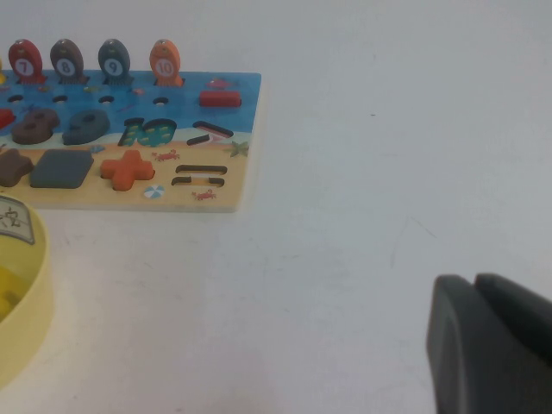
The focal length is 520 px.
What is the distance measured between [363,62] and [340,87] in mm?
50

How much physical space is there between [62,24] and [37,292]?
1.360 ft

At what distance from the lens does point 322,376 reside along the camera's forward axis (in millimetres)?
243

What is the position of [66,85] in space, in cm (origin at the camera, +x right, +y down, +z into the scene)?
(-17.1, -10.8, 44.5)

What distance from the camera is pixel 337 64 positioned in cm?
47.0

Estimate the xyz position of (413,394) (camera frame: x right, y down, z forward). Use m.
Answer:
(0.065, 0.081, 0.235)

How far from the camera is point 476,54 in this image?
0.47 meters

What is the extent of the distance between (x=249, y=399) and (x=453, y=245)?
0.483 ft

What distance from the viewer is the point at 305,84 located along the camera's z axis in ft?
1.46

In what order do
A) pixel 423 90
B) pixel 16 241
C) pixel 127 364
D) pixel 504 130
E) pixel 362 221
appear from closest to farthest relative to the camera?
pixel 127 364 < pixel 16 241 < pixel 362 221 < pixel 504 130 < pixel 423 90

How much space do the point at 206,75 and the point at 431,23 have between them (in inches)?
9.37

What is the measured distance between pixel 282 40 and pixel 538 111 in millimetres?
239

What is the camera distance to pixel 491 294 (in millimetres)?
102

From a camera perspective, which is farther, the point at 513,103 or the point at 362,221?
the point at 513,103

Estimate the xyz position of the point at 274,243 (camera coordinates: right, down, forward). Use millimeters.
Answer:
(3, 18, 308)

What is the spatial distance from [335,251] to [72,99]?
0.867 ft

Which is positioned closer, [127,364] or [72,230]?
[127,364]

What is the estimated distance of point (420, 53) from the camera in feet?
1.57

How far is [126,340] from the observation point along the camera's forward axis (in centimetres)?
26.2

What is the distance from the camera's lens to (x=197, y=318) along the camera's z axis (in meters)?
0.27

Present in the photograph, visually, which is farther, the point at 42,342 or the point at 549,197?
the point at 549,197

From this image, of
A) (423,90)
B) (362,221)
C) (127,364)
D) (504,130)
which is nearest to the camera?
(127,364)

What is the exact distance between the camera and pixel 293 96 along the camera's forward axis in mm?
433
